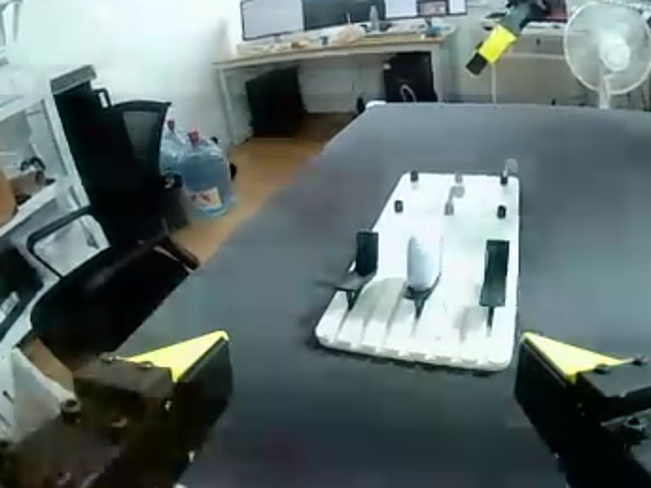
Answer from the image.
Is it the case that the board at (413, 324) is closer to the camera than the spot at (212, 220)? (Y/N) Y
Is it the case that the spot at (318, 241) is closer to the camera than the spot at (617, 112)? (Y/N) Y
Is it the case that the spot at (303, 33) is closer to the camera than the spot at (67, 27)? (Y/N) N
Is it the case that the spot at (415, 241) is closer to the camera than the spot at (619, 53)? (Y/N) Y
